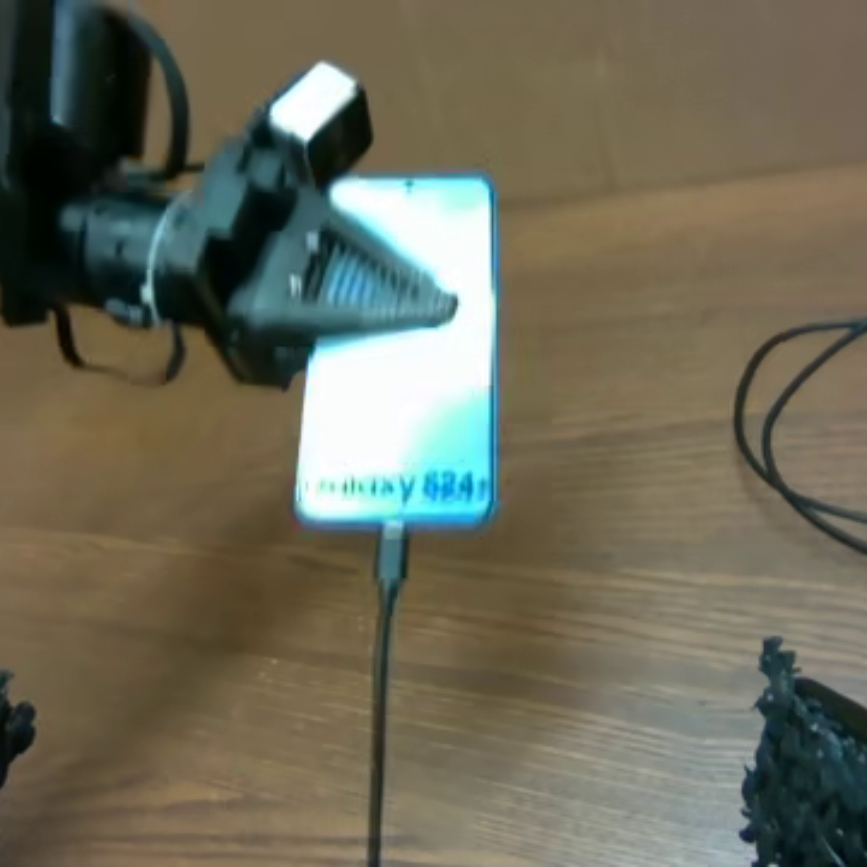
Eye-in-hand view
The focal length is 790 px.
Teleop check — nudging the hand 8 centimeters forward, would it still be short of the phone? Yes.
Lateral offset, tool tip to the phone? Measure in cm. 0.3 right
